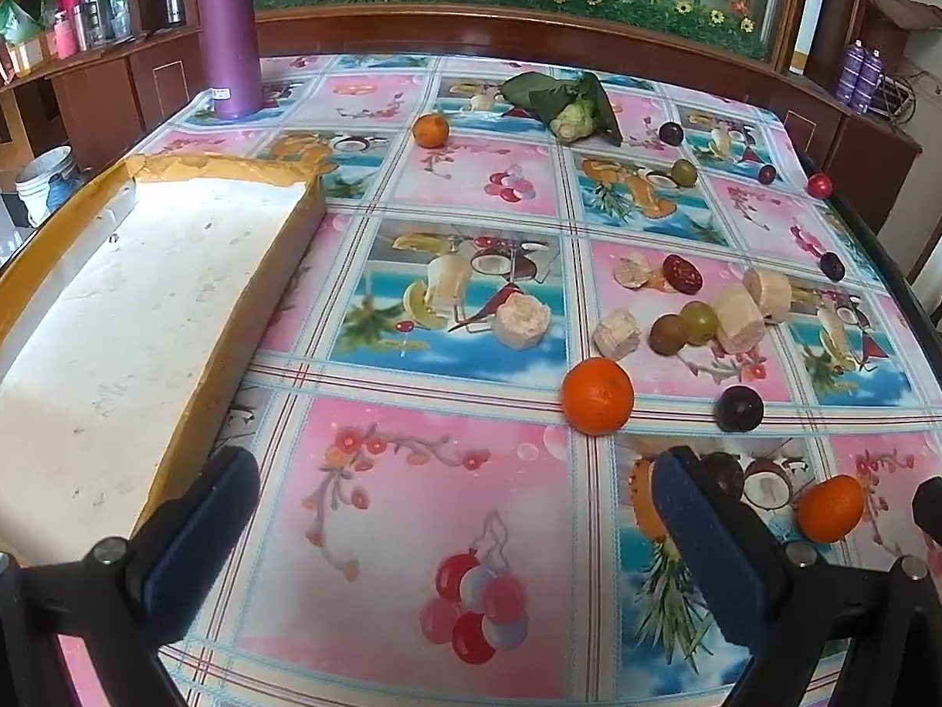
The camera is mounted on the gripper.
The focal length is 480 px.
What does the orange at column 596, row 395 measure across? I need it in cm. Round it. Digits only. 3
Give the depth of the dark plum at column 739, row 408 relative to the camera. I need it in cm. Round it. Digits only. 20
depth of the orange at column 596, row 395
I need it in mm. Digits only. 197
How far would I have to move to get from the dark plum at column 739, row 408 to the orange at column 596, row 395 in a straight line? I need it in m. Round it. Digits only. 0.08
